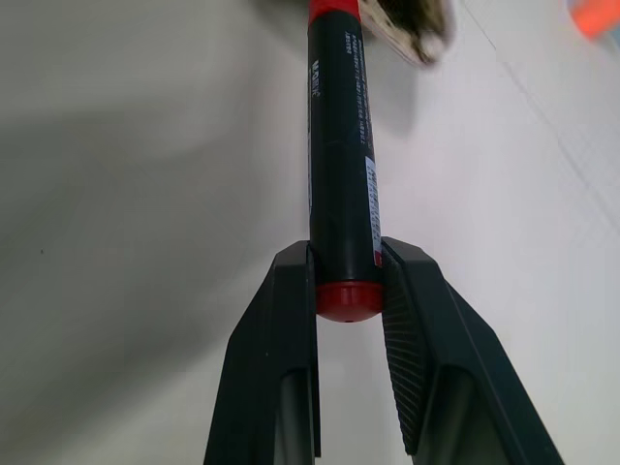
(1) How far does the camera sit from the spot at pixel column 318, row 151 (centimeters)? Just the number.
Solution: 10.3
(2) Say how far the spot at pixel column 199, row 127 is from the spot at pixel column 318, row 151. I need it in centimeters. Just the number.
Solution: 6.4
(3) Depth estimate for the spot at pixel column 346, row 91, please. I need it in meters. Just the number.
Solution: 0.108
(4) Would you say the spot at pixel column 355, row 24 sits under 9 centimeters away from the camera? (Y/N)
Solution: N
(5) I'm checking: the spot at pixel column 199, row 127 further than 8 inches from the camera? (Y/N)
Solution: N
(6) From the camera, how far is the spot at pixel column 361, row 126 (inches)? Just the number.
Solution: 4.1
